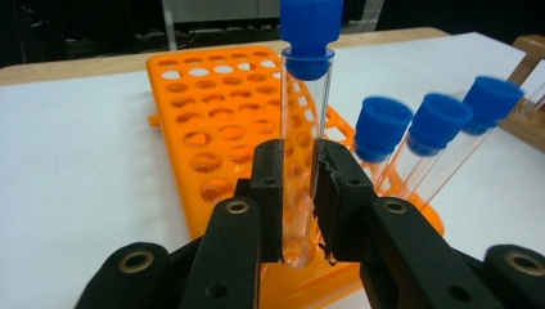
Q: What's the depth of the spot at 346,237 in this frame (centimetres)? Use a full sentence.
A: Seen from the camera, the spot at 346,237 lies at a depth of 8.0 centimetres.
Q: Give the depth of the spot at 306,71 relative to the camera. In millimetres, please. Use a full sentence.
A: Seen from the camera, the spot at 306,71 lies at a depth of 64 millimetres.
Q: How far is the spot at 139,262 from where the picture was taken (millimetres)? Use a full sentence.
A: The z-distance from the camera to the spot at 139,262 is 61 millimetres.
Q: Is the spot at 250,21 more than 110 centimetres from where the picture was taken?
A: yes
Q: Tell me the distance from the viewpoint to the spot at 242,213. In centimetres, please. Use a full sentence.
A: The range from the camera to the spot at 242,213 is 7.0 centimetres.
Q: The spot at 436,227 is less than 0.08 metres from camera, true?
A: no
